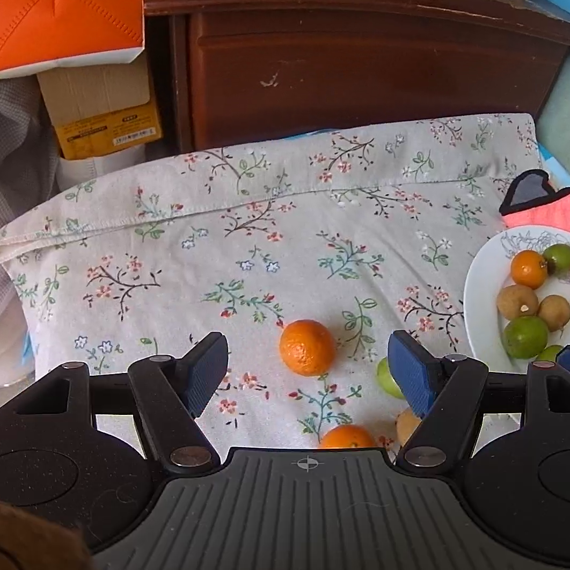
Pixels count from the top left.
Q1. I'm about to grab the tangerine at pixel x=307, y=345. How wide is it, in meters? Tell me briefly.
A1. That'd be about 0.03 m.

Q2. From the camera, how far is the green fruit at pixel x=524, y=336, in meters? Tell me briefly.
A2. The camera is 0.23 m from the green fruit at pixel x=524, y=336.

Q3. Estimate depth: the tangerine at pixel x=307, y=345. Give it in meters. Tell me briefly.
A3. Its depth is about 0.21 m.

